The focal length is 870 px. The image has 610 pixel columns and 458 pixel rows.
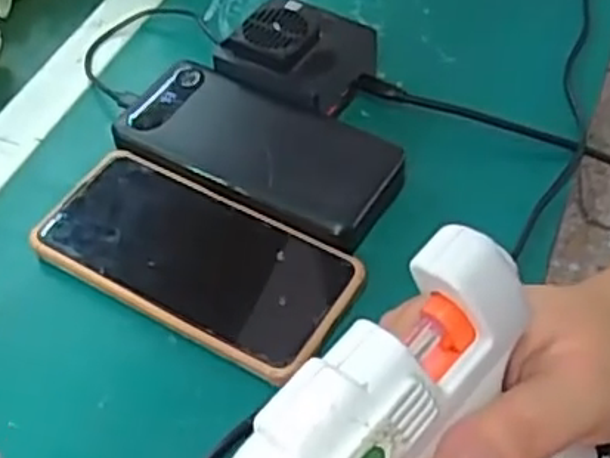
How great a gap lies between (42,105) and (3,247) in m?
0.11

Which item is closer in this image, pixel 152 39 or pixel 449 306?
pixel 449 306

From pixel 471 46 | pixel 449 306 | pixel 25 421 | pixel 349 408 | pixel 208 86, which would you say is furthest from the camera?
pixel 471 46

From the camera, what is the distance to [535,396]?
0.747ft

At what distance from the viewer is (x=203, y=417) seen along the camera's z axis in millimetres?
396

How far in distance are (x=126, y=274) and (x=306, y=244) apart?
9.2 centimetres

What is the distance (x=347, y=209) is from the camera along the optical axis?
0.45m

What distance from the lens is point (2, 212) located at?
0.48 metres

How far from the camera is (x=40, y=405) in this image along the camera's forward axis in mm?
404

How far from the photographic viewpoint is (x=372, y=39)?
0.53 m

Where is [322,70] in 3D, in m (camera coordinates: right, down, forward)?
(0.010, -0.093, 0.506)

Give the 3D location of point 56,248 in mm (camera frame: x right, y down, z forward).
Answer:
(-127, 10, 446)

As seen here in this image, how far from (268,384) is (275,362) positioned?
1.1cm

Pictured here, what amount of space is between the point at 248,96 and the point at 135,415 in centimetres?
19.7

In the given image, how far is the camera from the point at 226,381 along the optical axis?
0.41 metres

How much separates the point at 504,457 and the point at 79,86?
412 millimetres

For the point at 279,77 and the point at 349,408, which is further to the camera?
the point at 279,77

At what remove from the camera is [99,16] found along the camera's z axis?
0.59 m

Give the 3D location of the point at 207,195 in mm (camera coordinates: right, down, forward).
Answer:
(-52, -18, 466)

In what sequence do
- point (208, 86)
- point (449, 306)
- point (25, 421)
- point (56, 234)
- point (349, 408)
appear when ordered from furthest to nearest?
1. point (208, 86)
2. point (56, 234)
3. point (25, 421)
4. point (449, 306)
5. point (349, 408)

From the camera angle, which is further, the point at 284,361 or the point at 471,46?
the point at 471,46

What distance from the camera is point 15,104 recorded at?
0.53 meters

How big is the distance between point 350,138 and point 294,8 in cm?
10.2
